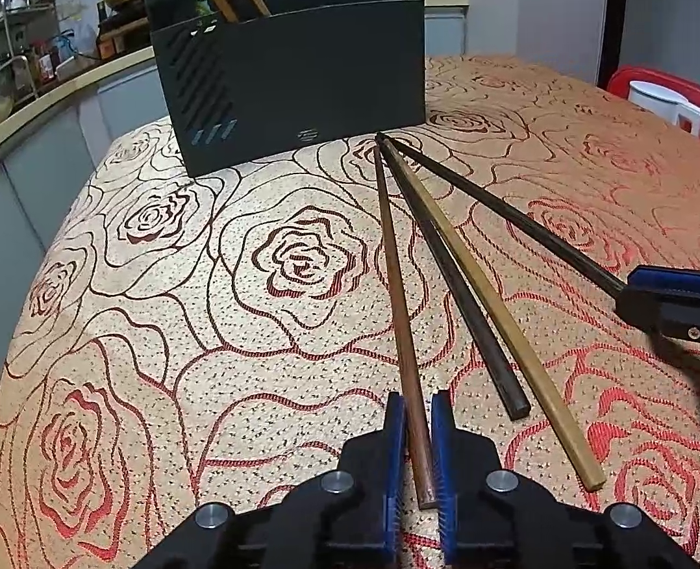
the black utensil holder at (297, 78) to the tan chopstick at (513, 336) straight line:
10 in
deeper object, the white jug at (667, 104) vs the dark brown chopstick at (457, 293):
the white jug
the reddish-brown chopstick at (394, 280) camera range:
7 in
more distant: the tan chopstick at (513, 336) or the black utensil holder at (297, 78):
the black utensil holder
depth reading for the surface at (366, 66):
11 in
the rose-patterned tablecloth at (154, 332) depth:
7 in
measured distance the reddish-brown chopstick at (394, 280) to the rose-patterned tablecloth at (154, 332):
5 in
direct distance the white jug at (667, 104)–the dark brown chopstick at (457, 293):
30 in
